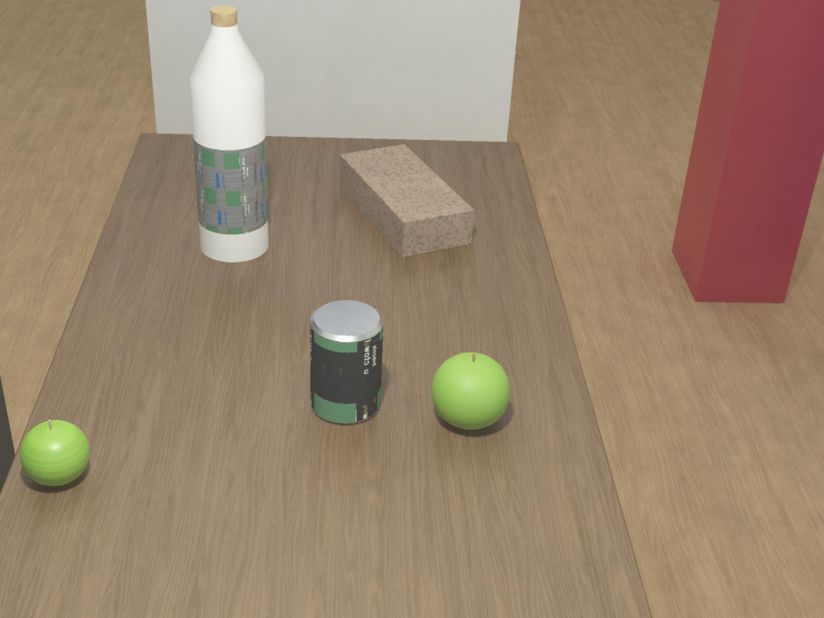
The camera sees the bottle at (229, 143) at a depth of 135 centimetres.
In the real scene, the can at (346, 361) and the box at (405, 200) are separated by 41 centimetres, point to point.
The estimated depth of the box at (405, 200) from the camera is 148 centimetres.
